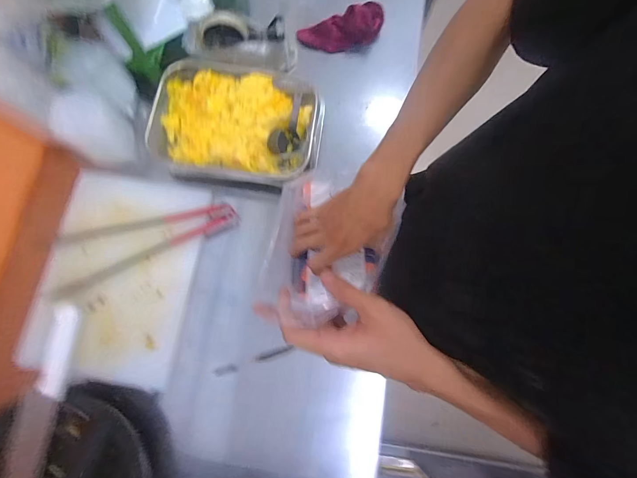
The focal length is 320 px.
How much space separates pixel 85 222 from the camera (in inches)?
22.05

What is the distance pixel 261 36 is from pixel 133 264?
0.479 meters

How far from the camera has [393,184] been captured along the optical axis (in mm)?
378

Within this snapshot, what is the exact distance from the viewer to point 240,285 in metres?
0.574

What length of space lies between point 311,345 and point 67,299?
484mm

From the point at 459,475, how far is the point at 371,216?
1.330 m

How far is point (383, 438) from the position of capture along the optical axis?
127.0 cm

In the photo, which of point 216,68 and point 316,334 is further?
point 216,68

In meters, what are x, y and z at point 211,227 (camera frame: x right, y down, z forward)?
(-0.199, -0.022, 0.590)

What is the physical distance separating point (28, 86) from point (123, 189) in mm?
193

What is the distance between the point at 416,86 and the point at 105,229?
552 mm

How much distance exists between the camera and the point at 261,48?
60.6 centimetres

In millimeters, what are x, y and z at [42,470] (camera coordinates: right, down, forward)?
(-400, 335, 466)

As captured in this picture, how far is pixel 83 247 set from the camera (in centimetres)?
55.5

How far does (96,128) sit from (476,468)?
1619mm

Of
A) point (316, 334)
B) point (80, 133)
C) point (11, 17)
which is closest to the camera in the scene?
point (316, 334)

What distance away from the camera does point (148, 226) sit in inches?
22.57

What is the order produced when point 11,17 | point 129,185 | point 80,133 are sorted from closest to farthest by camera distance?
point 11,17
point 80,133
point 129,185

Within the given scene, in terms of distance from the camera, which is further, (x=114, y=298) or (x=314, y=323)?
(x=114, y=298)

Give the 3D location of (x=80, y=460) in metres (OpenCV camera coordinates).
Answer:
(-0.355, 0.330, 0.480)

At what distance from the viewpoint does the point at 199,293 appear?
0.561 meters

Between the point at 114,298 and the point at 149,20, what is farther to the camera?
the point at 149,20

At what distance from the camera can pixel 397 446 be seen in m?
1.261
